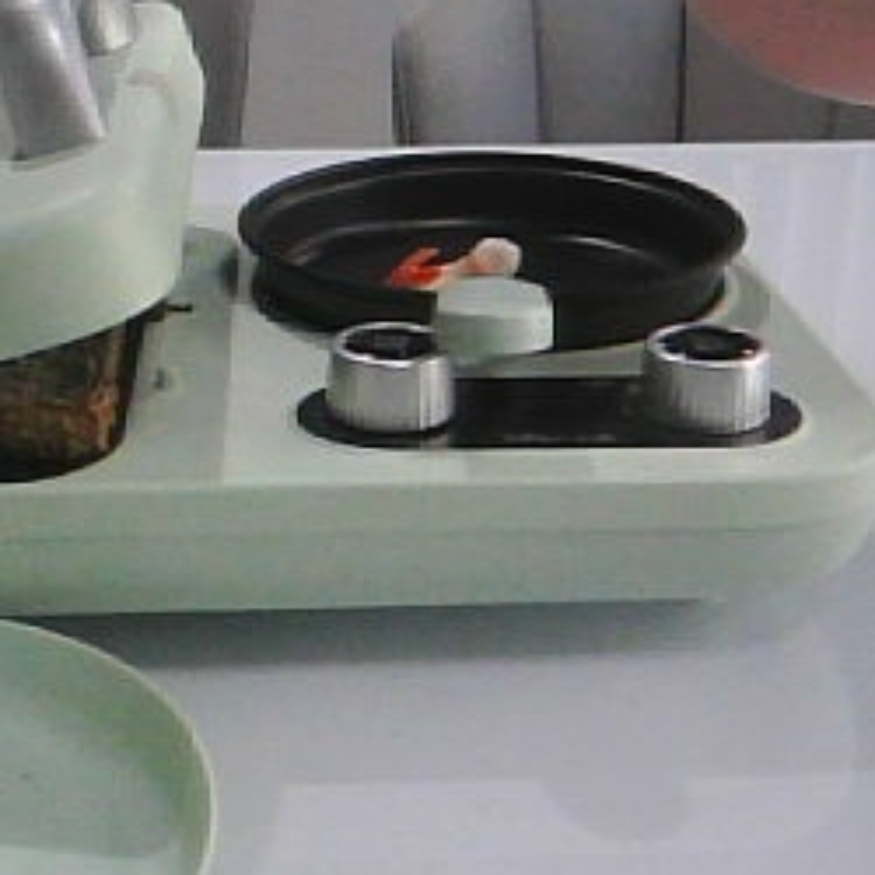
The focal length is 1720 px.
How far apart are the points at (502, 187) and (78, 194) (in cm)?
26.5
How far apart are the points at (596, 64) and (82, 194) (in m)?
1.063
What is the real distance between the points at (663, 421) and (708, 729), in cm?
8.1
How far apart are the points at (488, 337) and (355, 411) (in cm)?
5.0
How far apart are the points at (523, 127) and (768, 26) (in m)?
1.010
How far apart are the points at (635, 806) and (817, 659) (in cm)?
8.9
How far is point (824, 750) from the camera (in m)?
0.425
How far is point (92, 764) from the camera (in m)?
0.406
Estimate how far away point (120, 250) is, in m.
0.405
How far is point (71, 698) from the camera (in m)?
0.419
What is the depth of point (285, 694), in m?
0.451
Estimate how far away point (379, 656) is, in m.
0.468
